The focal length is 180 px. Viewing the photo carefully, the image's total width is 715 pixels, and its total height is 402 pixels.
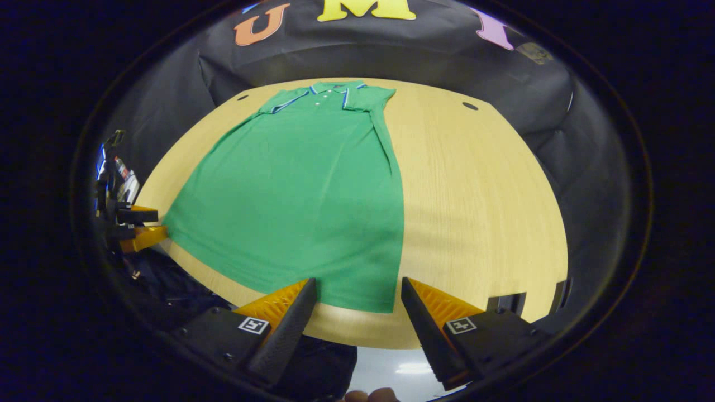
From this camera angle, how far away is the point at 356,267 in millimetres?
166

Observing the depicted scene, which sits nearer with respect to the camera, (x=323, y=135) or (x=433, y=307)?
(x=433, y=307)

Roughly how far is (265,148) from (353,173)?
17.6 cm

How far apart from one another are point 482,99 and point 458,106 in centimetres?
26.1

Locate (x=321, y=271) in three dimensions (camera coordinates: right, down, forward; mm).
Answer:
(-37, 74, 164)

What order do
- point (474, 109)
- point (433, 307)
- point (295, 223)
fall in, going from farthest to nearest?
point (474, 109) → point (295, 223) → point (433, 307)

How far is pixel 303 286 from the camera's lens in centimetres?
12.8

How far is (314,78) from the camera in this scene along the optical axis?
1.765ft

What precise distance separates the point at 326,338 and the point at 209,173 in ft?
1.15

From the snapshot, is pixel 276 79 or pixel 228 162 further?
pixel 276 79

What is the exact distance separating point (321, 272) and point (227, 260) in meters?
0.12

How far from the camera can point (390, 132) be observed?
28.7 centimetres

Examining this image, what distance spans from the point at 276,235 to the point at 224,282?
99 mm

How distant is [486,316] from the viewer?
60 mm

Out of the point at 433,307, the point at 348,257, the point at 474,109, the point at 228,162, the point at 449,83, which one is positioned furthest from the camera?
the point at 449,83

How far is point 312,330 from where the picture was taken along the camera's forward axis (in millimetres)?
128

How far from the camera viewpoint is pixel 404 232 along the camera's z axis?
0.612 feet

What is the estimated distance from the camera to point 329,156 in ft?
0.83

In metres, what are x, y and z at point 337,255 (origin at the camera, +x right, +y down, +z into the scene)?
(-0.021, 0.058, 0.173)

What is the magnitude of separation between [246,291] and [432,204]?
0.814 ft

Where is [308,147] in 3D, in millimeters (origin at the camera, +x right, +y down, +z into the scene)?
(-81, -106, 266)

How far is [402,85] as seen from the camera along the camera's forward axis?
461 millimetres

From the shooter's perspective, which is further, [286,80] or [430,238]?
[286,80]
